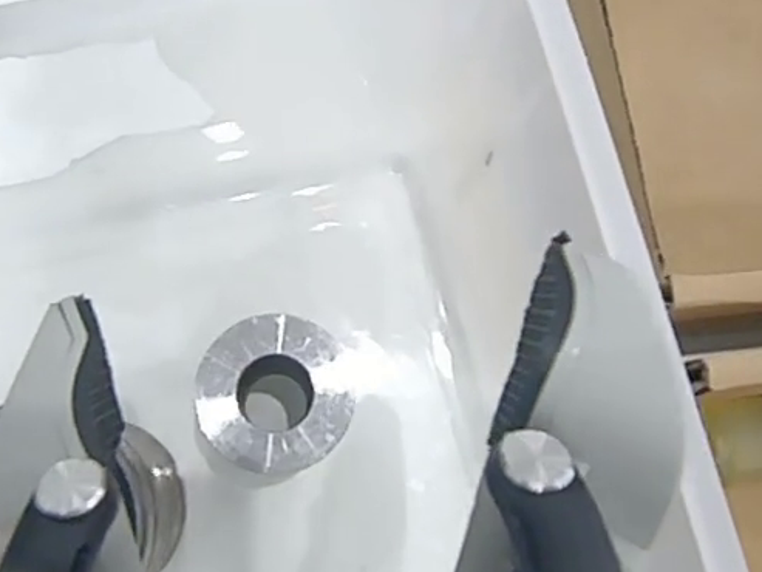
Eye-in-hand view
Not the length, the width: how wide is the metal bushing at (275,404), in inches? My estimate is 1.4in.
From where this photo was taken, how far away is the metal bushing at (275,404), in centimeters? 18.5cm, roughly.
